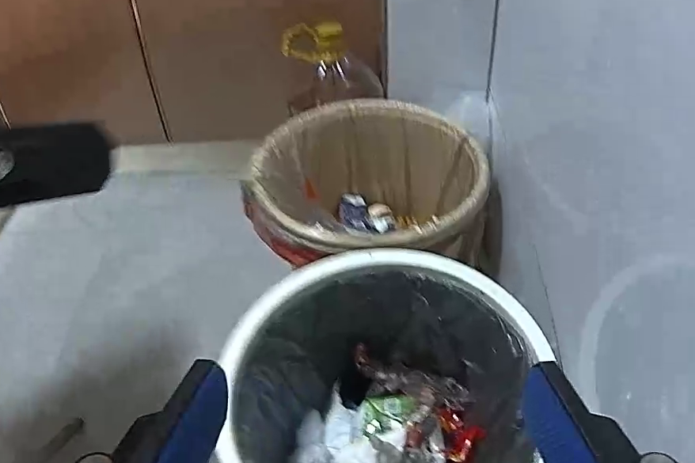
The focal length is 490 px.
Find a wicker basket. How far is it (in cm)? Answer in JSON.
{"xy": [456, 150], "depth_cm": 60.3}
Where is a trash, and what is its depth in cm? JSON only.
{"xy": [385, 451], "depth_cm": 36.4}
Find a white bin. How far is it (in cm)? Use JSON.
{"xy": [258, 316], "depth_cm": 35.3}
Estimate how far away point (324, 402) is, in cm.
44.1
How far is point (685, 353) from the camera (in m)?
0.18
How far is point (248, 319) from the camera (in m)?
0.35
